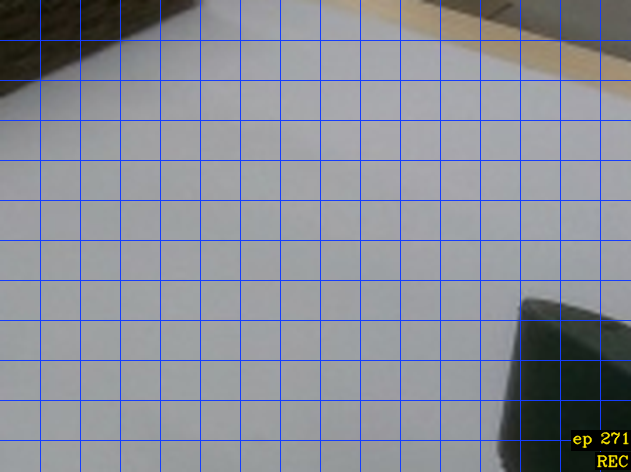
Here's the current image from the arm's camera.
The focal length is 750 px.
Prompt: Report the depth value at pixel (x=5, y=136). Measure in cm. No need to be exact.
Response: I'd estimate 37 centimeters.

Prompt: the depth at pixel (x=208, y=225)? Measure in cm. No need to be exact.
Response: 32 centimeters.

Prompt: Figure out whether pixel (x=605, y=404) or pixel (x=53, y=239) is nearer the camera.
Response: Pixel (x=605, y=404), it seems.

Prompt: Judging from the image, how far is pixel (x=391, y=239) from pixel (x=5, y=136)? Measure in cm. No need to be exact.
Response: 20 centimeters or so.

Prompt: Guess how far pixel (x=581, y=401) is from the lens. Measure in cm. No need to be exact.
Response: I'd estimate 9 centimeters.

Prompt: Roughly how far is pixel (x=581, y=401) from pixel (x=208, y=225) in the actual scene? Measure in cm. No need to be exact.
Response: They're about 24 centimeters apart.

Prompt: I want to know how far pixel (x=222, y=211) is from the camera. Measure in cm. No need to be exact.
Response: 33 centimeters from the camera.

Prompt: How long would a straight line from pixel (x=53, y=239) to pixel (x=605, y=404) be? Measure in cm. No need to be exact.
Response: I get 26 centimeters.

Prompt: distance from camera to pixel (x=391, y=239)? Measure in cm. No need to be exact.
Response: Close to 33 centimeters.

